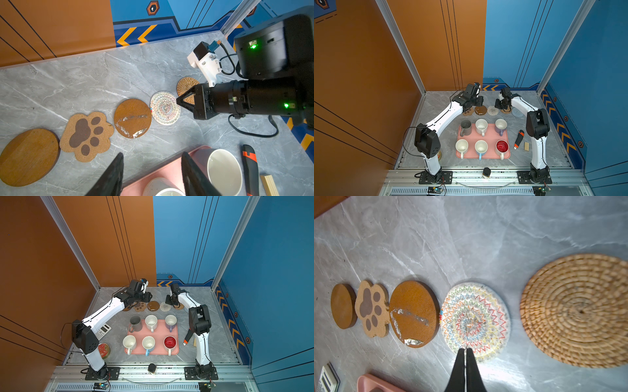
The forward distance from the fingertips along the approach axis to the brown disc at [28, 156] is 4.2 inches.
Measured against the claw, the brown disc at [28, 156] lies left.
